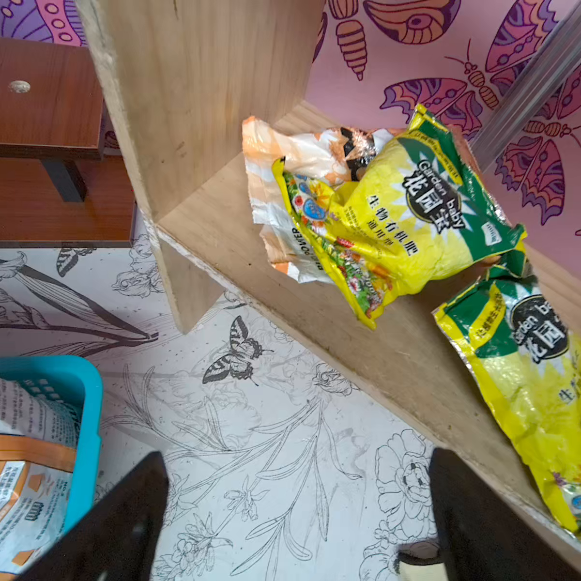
Input: Is 0.1 m more than the distance from the fingertips to the yellow-and-green fertilizer bag at pixel (569, 412)? Reply YES or NO.
Output: NO
Input: fingertips to the teal basket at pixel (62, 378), forward component along the tool axis only? Round it.
Output: Roughly 0.15 m ahead of the tips.
Input: By how much, and which way, is the teal basket off to the side of the gripper? Round it.
Output: 0.21 m left.
